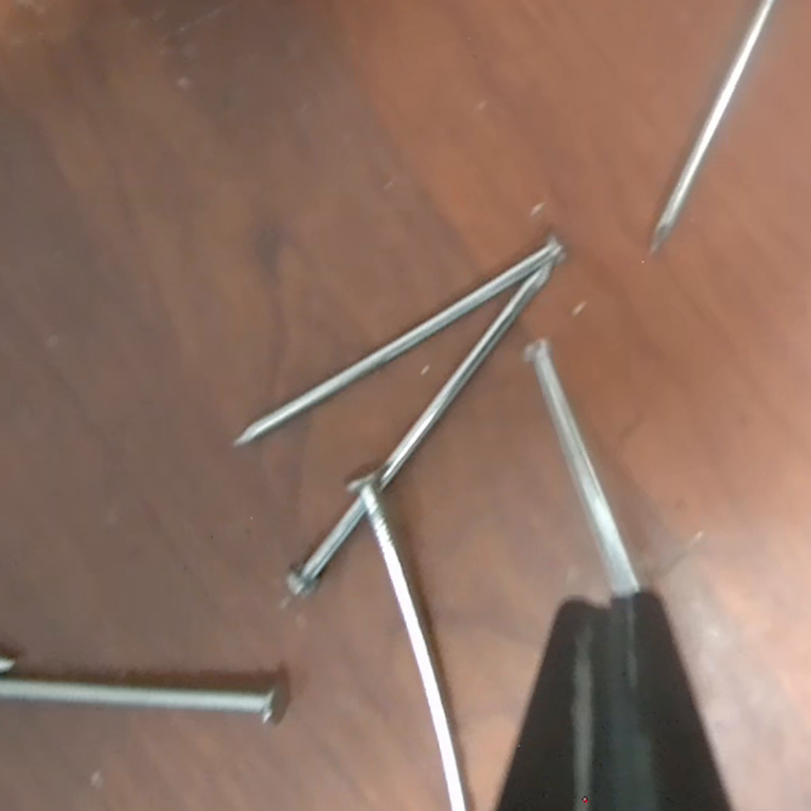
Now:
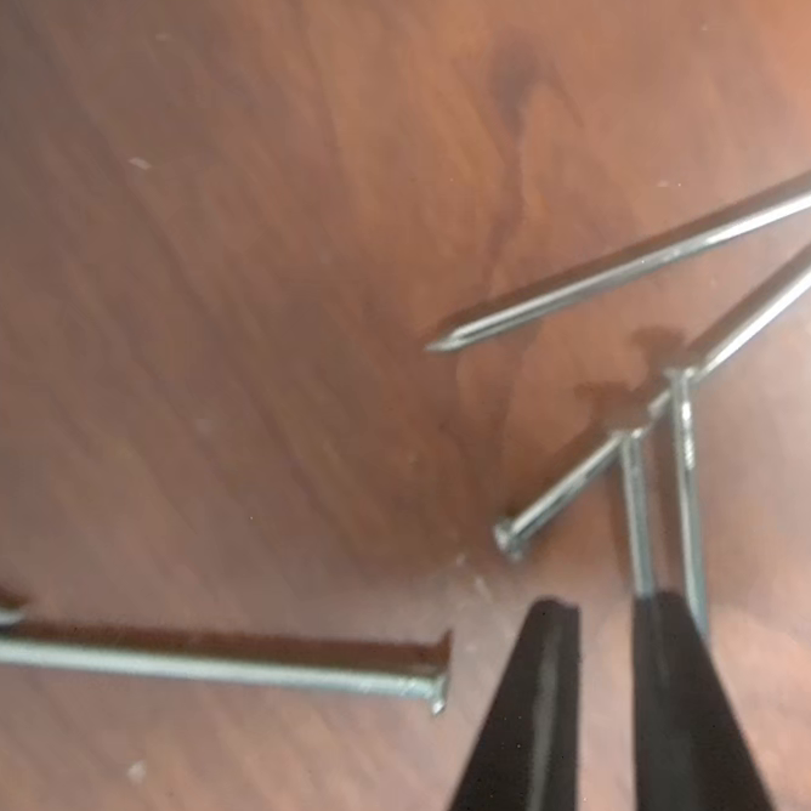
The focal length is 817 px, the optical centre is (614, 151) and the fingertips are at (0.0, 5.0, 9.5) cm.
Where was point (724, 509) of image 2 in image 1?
[467, 545]
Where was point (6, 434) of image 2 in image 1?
out of view
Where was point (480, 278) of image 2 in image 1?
[267, 389]
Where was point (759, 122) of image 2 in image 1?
[437, 245]
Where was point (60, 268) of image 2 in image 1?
[16, 417]
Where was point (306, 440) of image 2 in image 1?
[172, 520]
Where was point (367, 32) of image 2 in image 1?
[174, 230]
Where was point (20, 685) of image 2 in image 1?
[20, 715]
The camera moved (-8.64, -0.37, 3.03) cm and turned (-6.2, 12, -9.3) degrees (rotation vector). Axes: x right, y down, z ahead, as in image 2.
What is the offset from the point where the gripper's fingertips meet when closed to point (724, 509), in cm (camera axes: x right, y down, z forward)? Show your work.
Same point in image 1: (467, 545)
Lens distortion: small
With the camera's turn undone = (467, 545) rotated by (6.2, -12, 9.3) degrees = (234, 421)
Disparity in x = 234 − 724 = -490 px
Pixels from centre = 234 − 614 = -380 px
Depth = (focal length × move right − pixels from centre × move ahead) / disparity = (817 × (-8.64) − (-380) × 3.03) / (-490) = (-7058.88 − (-1151.4)) / (-490) = -5907.48 / (-490) = 12.1 cm
Right of the camera ≈ 1.6 cm
Down from the camera ≈ 5.0 cm
Offset = (right, down, depth) − fingertips = (1.6, 5.0, 12.1) − (0.0, 5.0, 9.5) = (1.6, 0.0, 2.6) cm
Between the fingers? no
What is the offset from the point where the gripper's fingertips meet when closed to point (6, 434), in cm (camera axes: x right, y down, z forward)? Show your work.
Same point in image 1: out of view, so can't triangulate
Depth by eye ≈ 11.5 cm
Right of the camera ≈ -8.6 cm
Down from the camera ≈ 3.7 cm
Offset = (right, down, depth) − fingertips = (-8.6, 3.7, 11.5) − (0.0, 5.0, 9.5) = (-8.6, -1.3, 2.0) cm
Between the fingers? no
